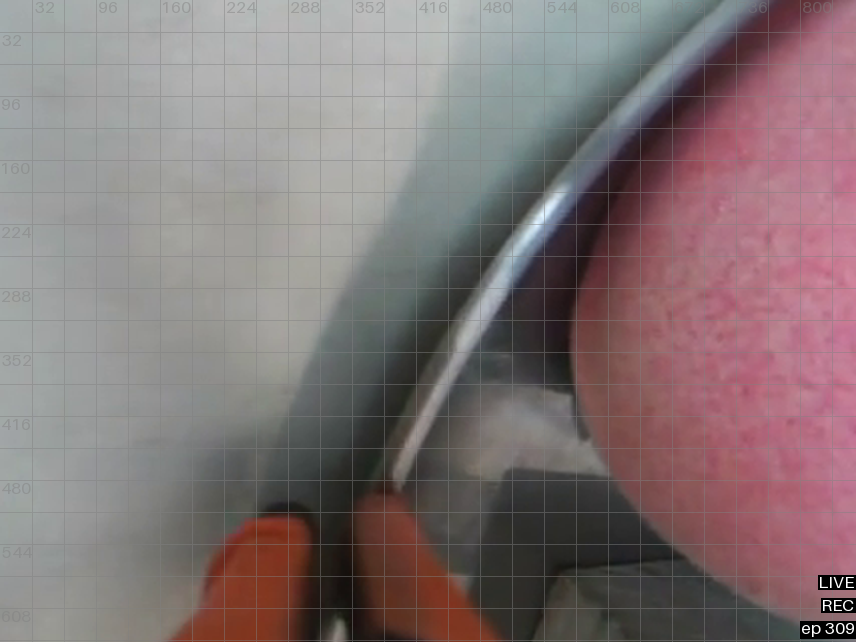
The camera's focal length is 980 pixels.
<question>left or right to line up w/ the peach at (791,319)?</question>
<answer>Right.</answer>
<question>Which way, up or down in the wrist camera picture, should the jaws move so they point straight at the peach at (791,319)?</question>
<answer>Up.</answer>
